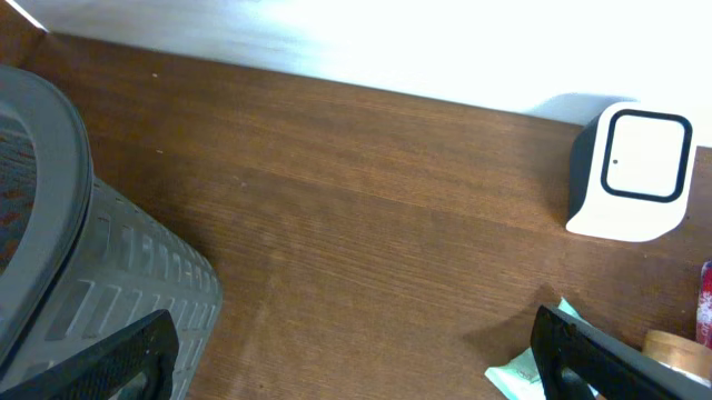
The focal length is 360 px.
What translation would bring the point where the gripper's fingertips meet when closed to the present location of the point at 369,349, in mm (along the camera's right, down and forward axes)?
(14, 120, 279)

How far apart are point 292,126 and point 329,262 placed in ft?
0.614

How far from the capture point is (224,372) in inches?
14.71

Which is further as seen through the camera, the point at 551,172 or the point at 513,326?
the point at 551,172

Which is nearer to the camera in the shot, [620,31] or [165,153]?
[620,31]

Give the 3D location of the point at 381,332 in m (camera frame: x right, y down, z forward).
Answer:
(0.025, 0.138, 0.379)

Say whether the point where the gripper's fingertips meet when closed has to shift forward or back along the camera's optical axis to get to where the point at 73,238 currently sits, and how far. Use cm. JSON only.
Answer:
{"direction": "forward", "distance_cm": 5.1}

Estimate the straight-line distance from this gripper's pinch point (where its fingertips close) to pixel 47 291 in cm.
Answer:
13.1

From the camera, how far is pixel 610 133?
0.350 metres

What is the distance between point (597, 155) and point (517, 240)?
0.118m

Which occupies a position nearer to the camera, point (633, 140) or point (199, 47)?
point (633, 140)

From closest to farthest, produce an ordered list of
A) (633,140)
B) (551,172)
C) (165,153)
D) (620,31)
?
(620,31), (633,140), (551,172), (165,153)

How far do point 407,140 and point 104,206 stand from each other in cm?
33.9

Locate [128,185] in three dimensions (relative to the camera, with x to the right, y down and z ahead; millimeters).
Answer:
(-290, -21, 454)

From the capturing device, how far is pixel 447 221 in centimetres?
41.6

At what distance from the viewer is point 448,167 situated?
1.439 feet

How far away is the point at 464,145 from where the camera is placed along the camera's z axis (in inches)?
17.61

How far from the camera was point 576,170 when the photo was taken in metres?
0.399

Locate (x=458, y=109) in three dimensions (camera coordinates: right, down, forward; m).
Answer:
(0.131, -0.118, 0.465)

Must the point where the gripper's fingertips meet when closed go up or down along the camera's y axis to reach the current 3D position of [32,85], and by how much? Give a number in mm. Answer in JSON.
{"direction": "up", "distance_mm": 88}

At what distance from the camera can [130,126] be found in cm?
48.5

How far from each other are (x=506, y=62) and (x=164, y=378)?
1.348 feet

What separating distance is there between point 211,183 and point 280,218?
102 mm

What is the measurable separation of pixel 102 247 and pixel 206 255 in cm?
24.0

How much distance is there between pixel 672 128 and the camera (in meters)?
0.341

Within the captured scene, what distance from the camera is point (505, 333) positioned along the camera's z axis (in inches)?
14.63

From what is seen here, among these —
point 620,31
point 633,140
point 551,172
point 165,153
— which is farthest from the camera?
point 165,153
